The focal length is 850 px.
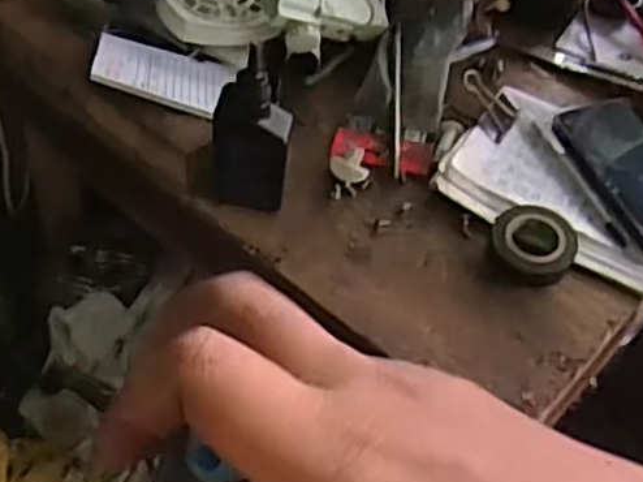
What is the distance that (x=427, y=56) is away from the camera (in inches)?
29.92

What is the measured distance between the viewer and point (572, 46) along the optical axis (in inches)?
32.74

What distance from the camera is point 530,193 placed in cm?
67.7

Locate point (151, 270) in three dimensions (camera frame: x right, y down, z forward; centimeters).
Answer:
(-18.8, 3.3, 92.7)

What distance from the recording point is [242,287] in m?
0.215

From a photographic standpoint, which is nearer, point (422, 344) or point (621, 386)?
point (422, 344)

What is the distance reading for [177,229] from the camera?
0.693 meters

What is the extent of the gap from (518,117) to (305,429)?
23.49 inches

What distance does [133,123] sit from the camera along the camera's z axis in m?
0.660

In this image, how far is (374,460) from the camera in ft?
0.591

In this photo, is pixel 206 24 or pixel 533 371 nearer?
pixel 533 371

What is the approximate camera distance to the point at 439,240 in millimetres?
651

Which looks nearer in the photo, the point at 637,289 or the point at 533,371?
the point at 533,371

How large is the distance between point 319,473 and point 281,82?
580 mm

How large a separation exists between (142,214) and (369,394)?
0.585 metres

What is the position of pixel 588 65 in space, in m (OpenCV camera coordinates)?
(0.249, -0.164, 0.811)

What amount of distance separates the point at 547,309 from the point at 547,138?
16.9 cm

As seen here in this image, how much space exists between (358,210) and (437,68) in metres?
0.166

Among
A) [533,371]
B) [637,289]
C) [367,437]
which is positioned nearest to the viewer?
[367,437]

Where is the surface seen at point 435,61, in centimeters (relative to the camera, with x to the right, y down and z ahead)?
(9.9, -15.7, 74.7)

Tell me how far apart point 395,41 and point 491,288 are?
0.903ft

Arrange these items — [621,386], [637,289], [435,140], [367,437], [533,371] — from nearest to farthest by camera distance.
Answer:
[367,437]
[533,371]
[637,289]
[435,140]
[621,386]

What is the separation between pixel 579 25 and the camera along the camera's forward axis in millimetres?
844
